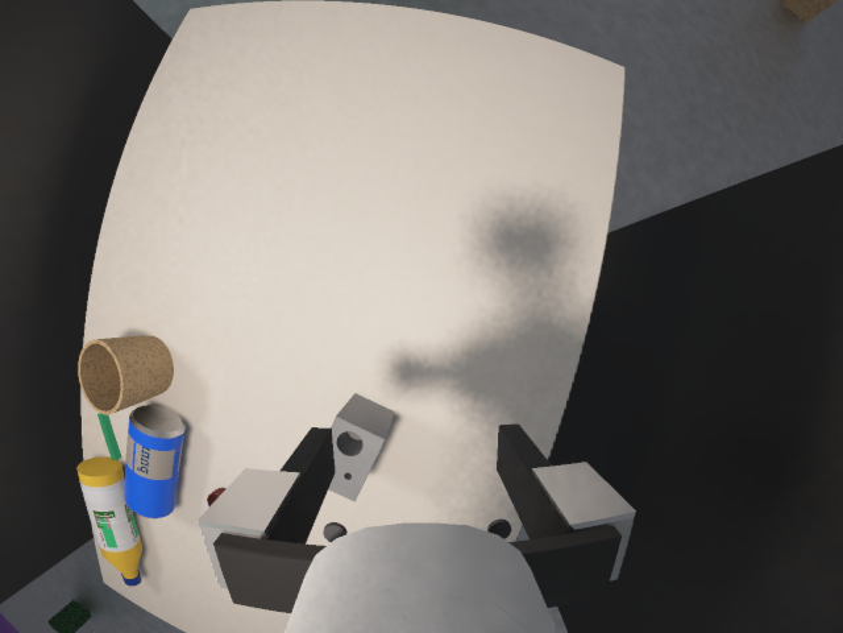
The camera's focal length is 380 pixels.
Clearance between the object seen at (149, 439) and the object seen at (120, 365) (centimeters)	0.5
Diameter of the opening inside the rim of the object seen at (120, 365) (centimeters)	6.7
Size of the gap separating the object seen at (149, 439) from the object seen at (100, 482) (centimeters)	2.5
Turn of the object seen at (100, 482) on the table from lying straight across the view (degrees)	88
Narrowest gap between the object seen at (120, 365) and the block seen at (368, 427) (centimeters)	19.8
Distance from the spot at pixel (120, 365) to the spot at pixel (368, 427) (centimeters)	24.3
